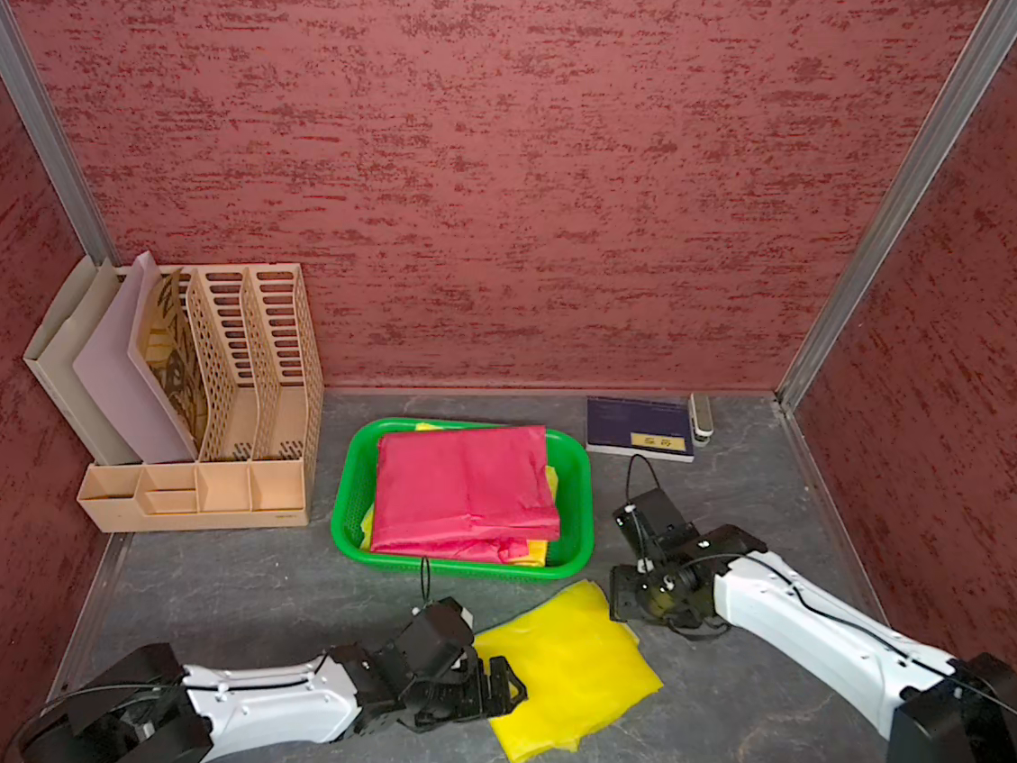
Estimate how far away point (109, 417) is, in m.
0.924
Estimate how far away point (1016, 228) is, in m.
0.776
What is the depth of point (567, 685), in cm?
88.0
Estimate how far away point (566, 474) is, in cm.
103.3
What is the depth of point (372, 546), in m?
0.943
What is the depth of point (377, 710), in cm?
62.1
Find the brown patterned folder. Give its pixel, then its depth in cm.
(171, 345), 101.4 cm
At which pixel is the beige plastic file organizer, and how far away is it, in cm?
(260, 405), 117.9 cm
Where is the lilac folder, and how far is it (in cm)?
(114, 369), 91.9 cm
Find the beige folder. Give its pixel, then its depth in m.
(51, 356), 0.855 m
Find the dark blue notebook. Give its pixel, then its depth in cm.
(631, 429), 116.7 cm
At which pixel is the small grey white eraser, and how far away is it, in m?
(698, 435), 1.143 m
